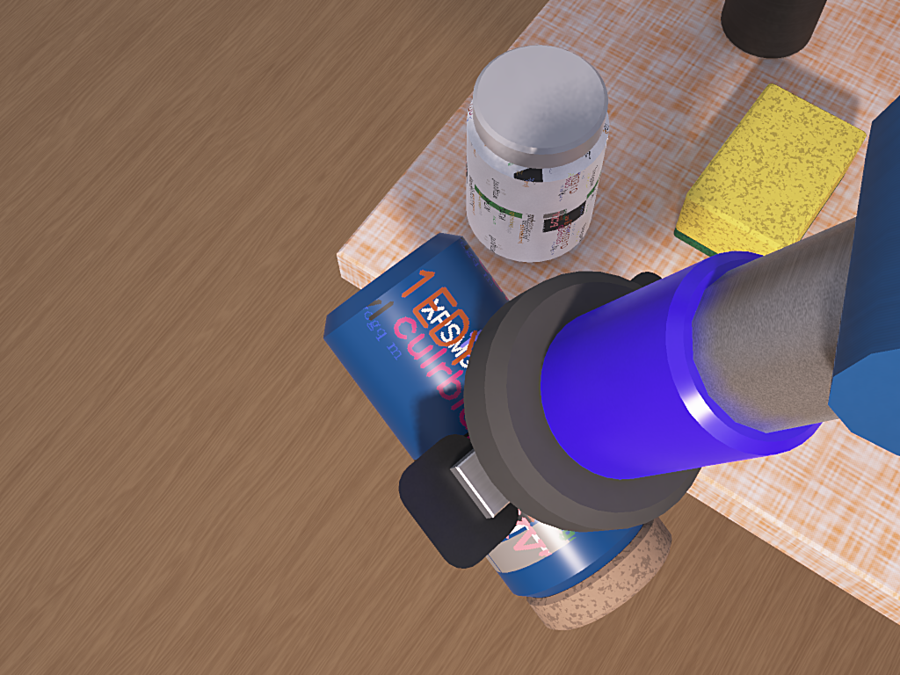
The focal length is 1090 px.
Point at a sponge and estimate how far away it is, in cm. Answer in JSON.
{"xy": [768, 177], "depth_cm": 54.4}
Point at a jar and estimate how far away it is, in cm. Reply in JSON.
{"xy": [534, 151], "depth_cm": 48.0}
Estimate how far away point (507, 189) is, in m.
0.507
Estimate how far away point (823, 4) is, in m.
0.593
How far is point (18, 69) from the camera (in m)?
1.742
